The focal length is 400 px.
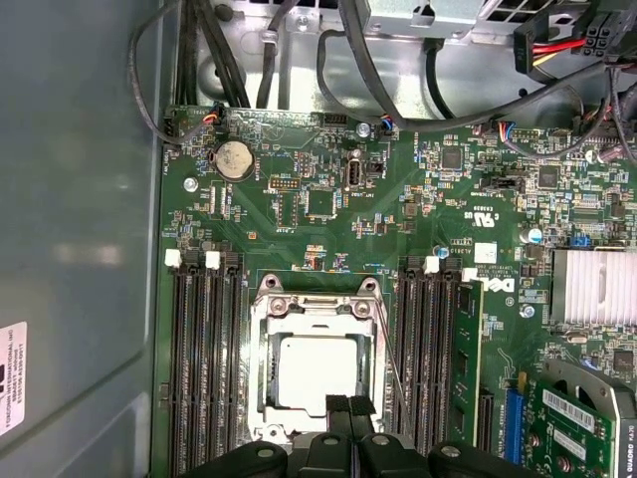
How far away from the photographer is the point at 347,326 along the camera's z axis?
0.706ft

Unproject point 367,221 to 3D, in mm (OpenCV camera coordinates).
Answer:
(29, -13, 223)

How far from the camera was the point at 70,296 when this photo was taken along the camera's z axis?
139 mm

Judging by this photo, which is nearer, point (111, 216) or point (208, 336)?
point (111, 216)

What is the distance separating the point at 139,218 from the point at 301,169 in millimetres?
88

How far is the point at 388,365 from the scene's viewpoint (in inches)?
8.80

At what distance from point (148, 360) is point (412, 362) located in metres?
0.146

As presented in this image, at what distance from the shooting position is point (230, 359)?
217mm

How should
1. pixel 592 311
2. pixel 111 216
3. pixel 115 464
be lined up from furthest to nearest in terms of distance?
pixel 592 311
pixel 115 464
pixel 111 216

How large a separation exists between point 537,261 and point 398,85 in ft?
0.435

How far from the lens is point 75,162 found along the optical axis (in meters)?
0.138

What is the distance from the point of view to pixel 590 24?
14.6 cm

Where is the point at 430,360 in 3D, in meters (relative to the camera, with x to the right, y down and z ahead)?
(0.064, 0.066, 0.223)

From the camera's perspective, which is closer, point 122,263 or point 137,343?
point 122,263

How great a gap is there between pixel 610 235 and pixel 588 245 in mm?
17

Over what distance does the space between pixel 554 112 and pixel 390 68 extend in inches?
4.16

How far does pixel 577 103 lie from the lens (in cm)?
22.4

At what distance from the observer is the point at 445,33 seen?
5.93 inches

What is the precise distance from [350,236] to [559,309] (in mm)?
125

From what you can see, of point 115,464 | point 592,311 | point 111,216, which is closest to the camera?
point 111,216

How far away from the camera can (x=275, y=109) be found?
23.5 centimetres

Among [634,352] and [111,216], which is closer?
[111,216]

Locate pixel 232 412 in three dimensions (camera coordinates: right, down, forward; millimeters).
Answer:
(-47, 93, 218)
